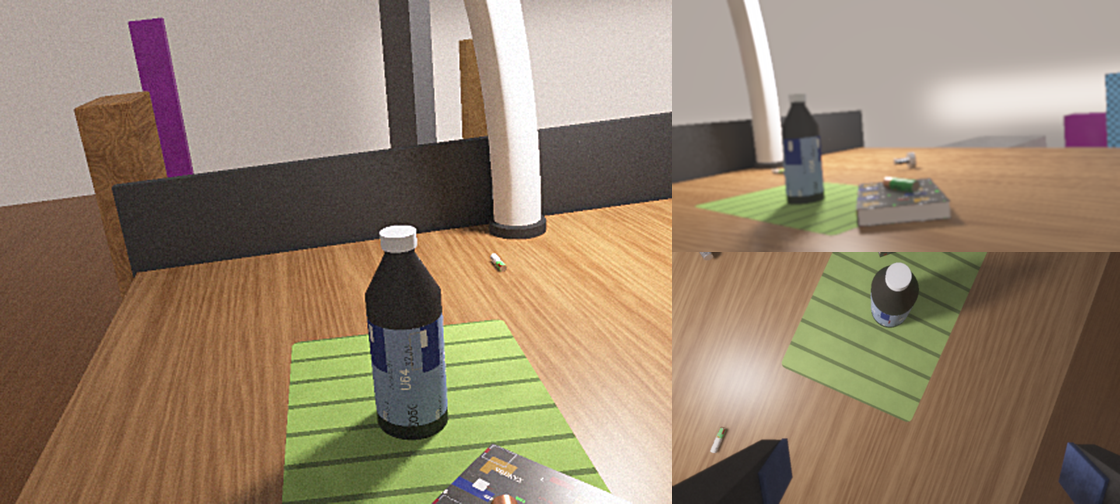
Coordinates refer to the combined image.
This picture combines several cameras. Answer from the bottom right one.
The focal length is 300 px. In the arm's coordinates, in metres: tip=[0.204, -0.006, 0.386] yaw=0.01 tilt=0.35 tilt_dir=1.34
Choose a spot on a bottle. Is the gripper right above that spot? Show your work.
Bottle: at (893, 294)
Spot straight below the gripper: (882, 391)
Offset right in the image ≈ 0.006 m
Offset up in the image ≈ 0.131 m
Image right, in the arm's axes = (cos(yaw), sin(yaw)) = (cos(0.01), sin(0.01)) = (1.000, 0.010)
Image up, in the arm's axes = (-sin(yaw), cos(yaw)) = (-0.010, 1.000)
Move = offset right × image right + offset up × image up = 0.006 × (1.000, 0.010) + 0.131 × (-0.010, 1.000) = (0.005, 0.131) m
New position = tip + move = (0.204, -0.006) + (0.005, 0.131) = (0.209, 0.125) m
Distance to move = √(0.005² + 0.131²) = 0.131 m
Lined up (within 0.02 m)? 0.131 ≥ 0.02, so no
